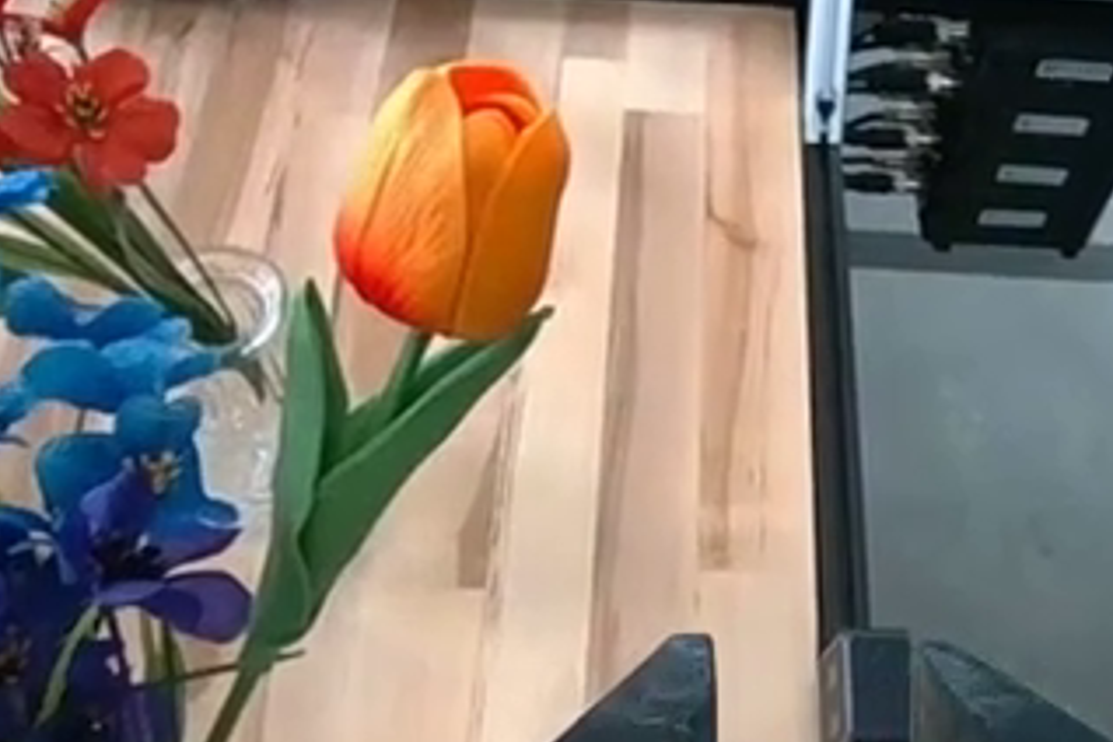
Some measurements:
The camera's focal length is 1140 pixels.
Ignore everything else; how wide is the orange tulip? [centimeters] 3.2 centimetres
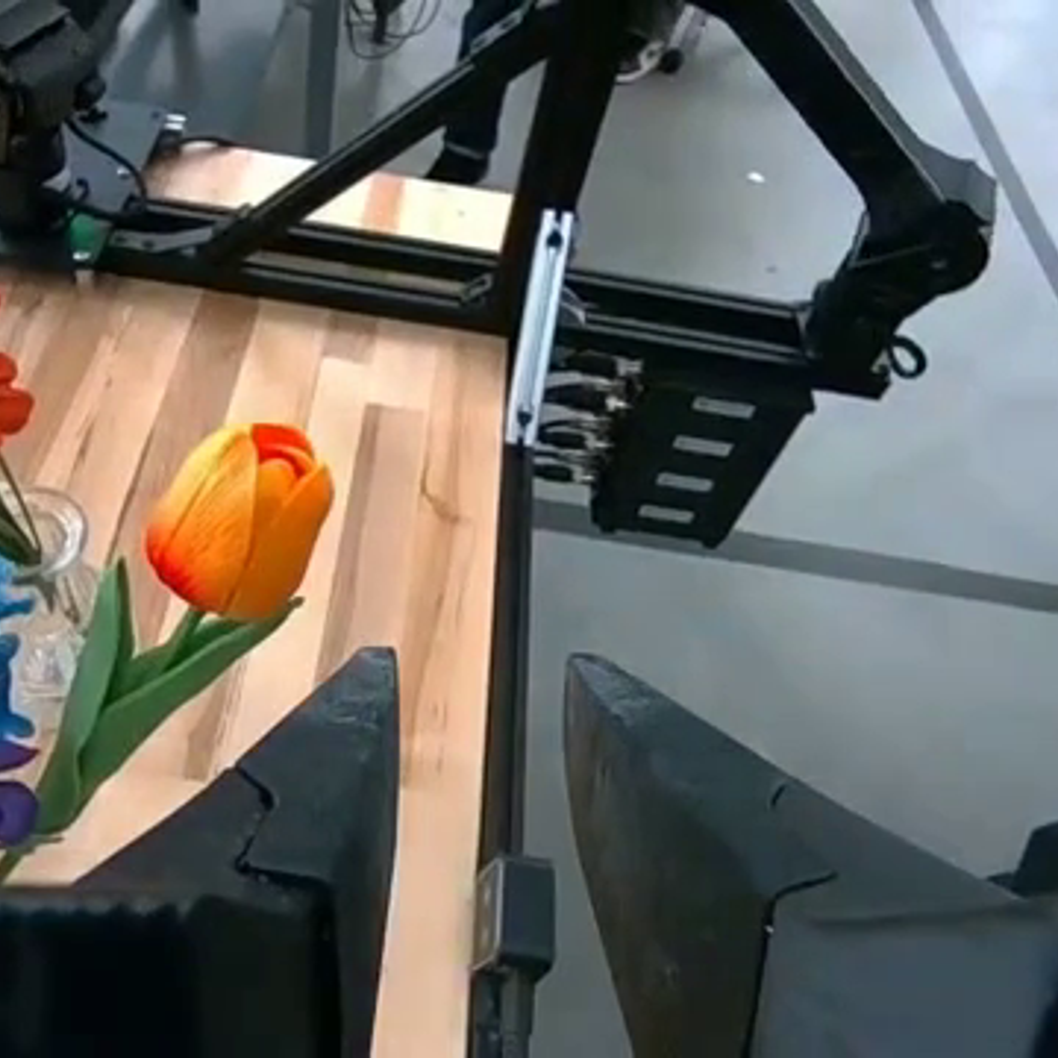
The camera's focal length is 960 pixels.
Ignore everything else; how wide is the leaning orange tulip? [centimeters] 3.2 centimetres
